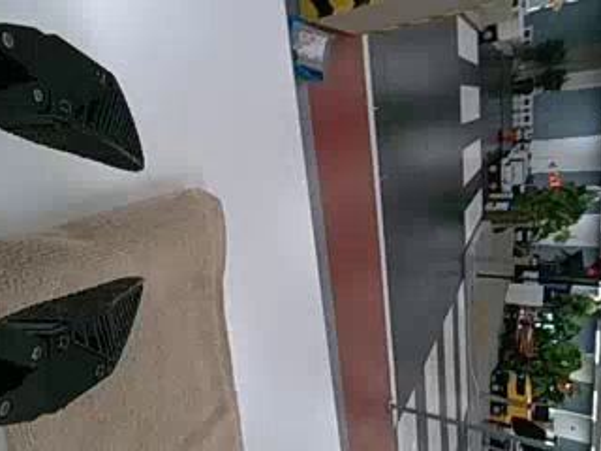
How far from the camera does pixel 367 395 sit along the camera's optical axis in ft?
9.837

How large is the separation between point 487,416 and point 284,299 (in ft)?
31.253

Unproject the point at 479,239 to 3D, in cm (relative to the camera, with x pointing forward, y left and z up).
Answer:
(751.4, -326.0, -25.5)

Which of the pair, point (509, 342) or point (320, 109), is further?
point (509, 342)

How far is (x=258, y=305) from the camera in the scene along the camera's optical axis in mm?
422

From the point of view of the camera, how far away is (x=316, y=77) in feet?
6.642

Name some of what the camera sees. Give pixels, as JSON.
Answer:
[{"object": "towel", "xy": [169, 329]}]

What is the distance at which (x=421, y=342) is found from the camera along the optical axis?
4.341m

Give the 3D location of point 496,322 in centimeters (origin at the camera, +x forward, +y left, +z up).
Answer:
(1025.7, -487.0, -240.6)

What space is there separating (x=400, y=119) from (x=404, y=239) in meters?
1.083

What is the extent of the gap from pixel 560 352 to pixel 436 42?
28.628 feet

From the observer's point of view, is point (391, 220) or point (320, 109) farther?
point (391, 220)

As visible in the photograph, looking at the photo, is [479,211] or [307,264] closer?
[307,264]

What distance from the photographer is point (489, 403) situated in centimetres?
852.6

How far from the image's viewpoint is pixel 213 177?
14.27 inches

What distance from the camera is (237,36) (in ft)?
1.239

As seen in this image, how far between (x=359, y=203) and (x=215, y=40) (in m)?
2.523

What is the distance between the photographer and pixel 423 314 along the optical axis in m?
4.392
